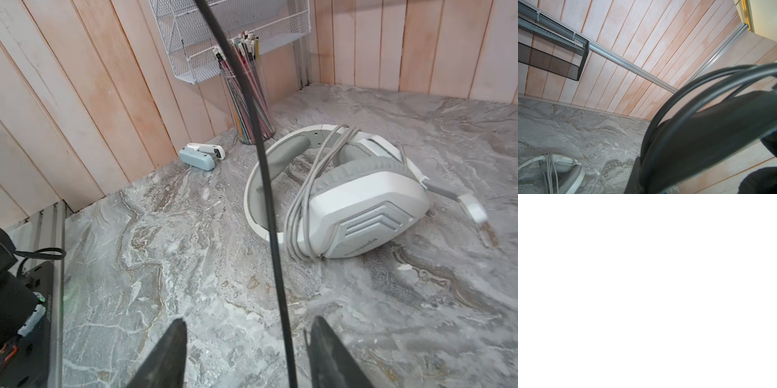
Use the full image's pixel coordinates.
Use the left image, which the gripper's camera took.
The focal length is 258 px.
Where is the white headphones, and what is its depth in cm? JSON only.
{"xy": [366, 205], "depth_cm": 20.8}
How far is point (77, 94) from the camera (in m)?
0.542
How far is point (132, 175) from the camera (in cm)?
65.7
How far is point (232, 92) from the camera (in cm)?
50.7
